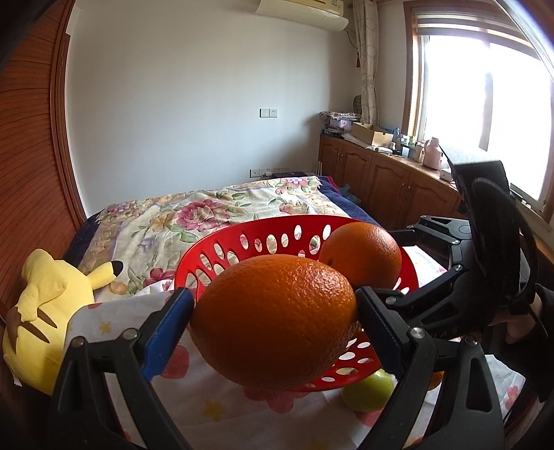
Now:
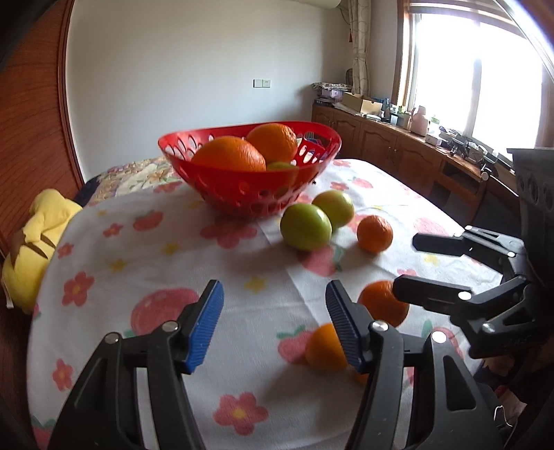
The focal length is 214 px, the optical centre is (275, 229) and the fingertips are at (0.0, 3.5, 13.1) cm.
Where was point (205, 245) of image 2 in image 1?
[255, 409]
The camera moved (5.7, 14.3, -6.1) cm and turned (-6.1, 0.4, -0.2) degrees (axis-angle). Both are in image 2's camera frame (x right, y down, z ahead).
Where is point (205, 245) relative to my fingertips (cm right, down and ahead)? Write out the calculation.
Same point in image 1: (255, 409)
Lens distortion: too large to triangulate
Estimated depth ≈ 23.4 cm
Right of the camera ≈ -7.9 cm
Down from the camera ≈ 1.8 cm
Offset = (right, down, depth) - fingertips = (-7.9, 1.8, 23.4) - (0.0, 3.5, 13.1) = (-7.9, -1.7, 10.3) cm
Between the fingers? no
